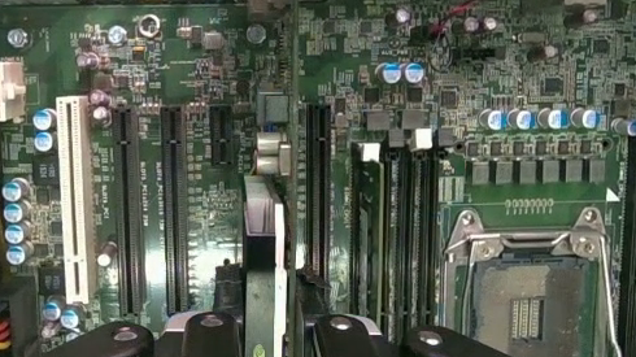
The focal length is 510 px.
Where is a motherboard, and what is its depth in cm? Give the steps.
Position in the image: (441, 169)
Edge pixels: (8, 203), (625, 170)
Size in the image = sqrt((625 - 8)^2 + (203 - 170)^2) = 618 px
Actual size: about 27.0 cm
Depth = focal length * actual size / size in the image = 510 * 27.0 / 618 = 22.3 cm
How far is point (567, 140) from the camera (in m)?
0.222
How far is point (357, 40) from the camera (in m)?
0.218
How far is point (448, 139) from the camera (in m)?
0.206
